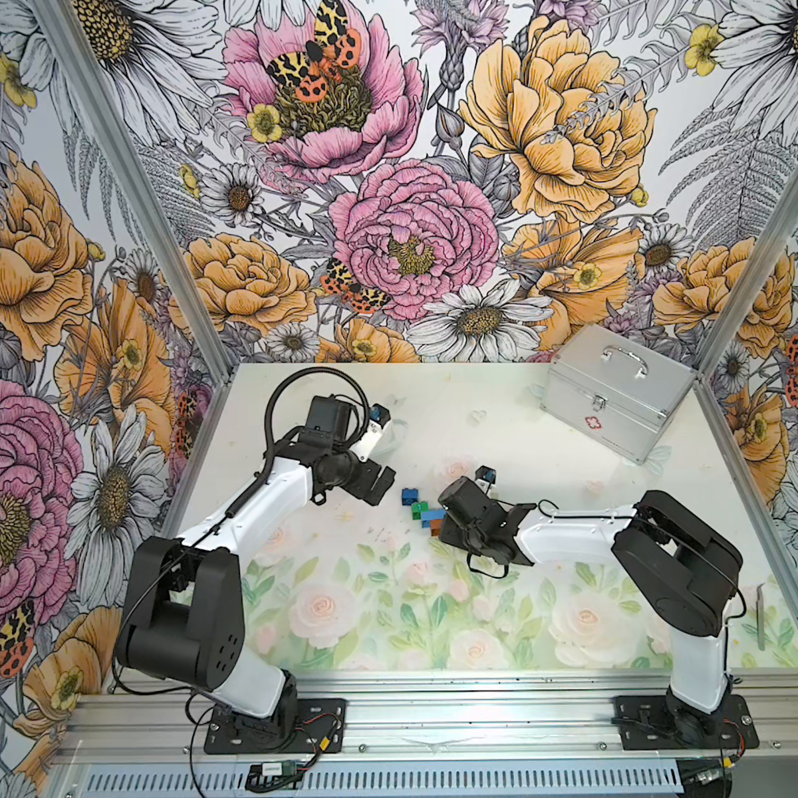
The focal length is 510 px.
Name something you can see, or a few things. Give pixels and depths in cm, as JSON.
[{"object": "aluminium base rail", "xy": [389, 713], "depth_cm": 116.0}]
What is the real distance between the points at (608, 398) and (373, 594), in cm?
58.4
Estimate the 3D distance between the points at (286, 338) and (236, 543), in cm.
80.4
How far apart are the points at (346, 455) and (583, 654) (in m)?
0.502
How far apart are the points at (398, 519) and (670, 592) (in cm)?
57.0
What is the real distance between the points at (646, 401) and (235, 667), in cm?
80.5
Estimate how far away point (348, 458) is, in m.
0.783
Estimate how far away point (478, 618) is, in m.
0.861
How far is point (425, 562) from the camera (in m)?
0.924
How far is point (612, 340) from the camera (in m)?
1.087
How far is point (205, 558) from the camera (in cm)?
47.0
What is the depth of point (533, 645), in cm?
83.6
